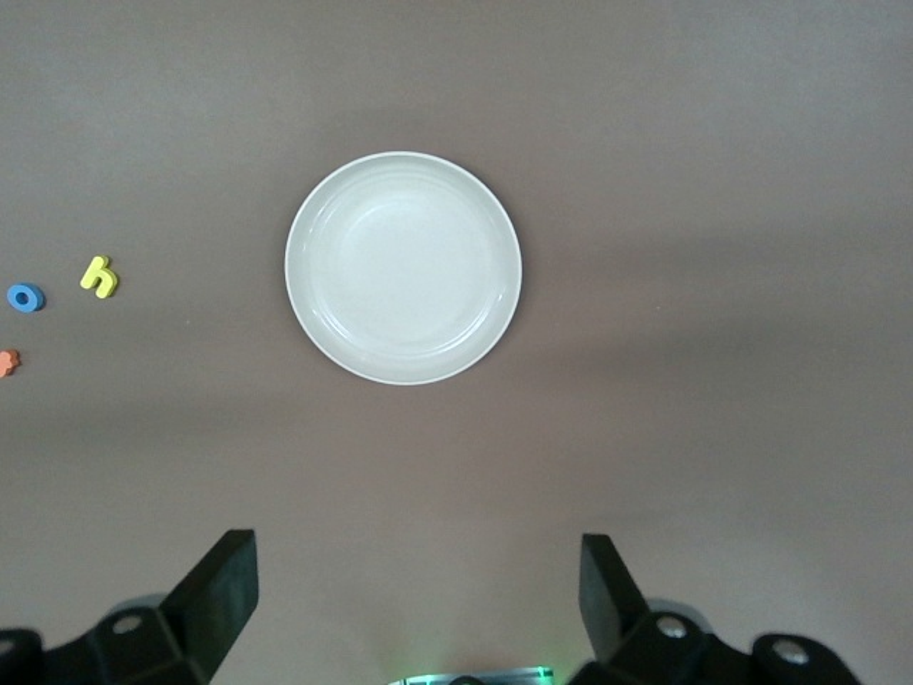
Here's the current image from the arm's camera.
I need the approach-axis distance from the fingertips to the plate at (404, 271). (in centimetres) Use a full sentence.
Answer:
Along the tool axis, the plate at (404, 271) sits beyond the tool tip by 33.2 centimetres.
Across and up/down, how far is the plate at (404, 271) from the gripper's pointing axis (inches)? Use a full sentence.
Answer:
Aligning the claw with the plate at (404, 271) in the gripper's own frame takes 1.4 inches to the left and 3.4 inches up.
